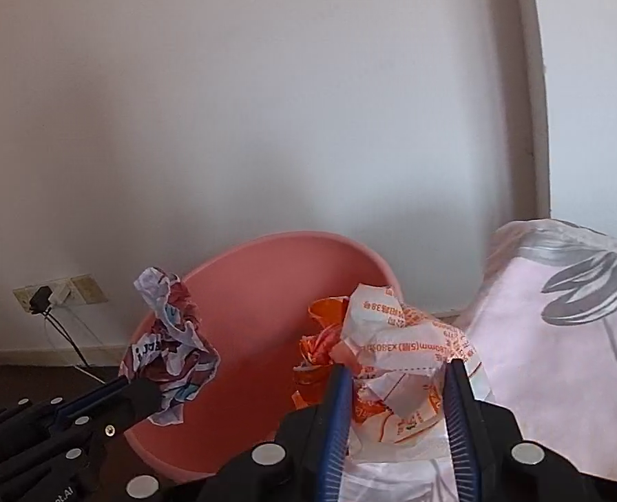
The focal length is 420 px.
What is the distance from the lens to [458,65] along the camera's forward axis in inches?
21.01

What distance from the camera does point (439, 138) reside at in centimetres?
60.8

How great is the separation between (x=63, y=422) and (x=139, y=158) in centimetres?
65.3

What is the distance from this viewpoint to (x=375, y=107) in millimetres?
601

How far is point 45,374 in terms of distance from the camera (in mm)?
1215

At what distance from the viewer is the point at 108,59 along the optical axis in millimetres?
622

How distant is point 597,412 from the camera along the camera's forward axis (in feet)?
0.597

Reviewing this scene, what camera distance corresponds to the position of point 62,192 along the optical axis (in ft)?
2.684

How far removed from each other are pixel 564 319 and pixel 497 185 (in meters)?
0.442

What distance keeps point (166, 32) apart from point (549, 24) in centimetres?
54.7

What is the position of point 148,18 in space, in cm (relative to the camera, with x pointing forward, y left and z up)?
(57.2, 27.5, 36.3)

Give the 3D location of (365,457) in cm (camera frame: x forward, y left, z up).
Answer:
(12.8, -1.6, -6.8)

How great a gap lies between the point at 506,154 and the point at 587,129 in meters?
0.167

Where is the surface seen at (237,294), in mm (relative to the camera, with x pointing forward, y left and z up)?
(391, 67, -40)

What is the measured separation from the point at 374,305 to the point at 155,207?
74.7 cm

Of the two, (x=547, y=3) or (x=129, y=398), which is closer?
(x=129, y=398)

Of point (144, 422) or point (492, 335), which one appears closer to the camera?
point (492, 335)

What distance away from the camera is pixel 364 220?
72.6cm

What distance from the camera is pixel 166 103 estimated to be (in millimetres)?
659

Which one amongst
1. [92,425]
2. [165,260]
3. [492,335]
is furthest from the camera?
[165,260]

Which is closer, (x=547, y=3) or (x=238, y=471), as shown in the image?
(x=238, y=471)

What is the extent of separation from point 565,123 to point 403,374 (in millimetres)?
476

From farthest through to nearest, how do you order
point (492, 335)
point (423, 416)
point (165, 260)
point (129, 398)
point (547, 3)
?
1. point (165, 260)
2. point (547, 3)
3. point (492, 335)
4. point (129, 398)
5. point (423, 416)
